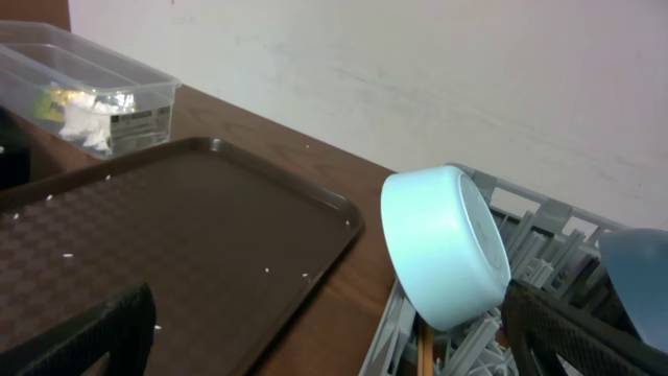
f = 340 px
Query: How far is the spot at (x=319, y=215) from me, looking through this camera?
Result: 44.7 centimetres
Query: Which sits closer to the camera, the spot at (x=25, y=190) or the spot at (x=36, y=162), in this frame?
Result: The spot at (x=25, y=190)
Query: Find the depth of the spot at (x=146, y=220).
Result: 35.8 centimetres
Query: Find the distance between the spot at (x=474, y=247) and the camera.
Result: 19.8 centimetres
Query: Camera distance of the spot at (x=321, y=254)?
Result: 38.1 centimetres
Query: What distance separates the spot at (x=232, y=263) from the camera?
Result: 33.6 centimetres
Query: Any idea how far the spot at (x=319, y=215) is from the spot at (x=474, y=247)?
Result: 26.8 centimetres
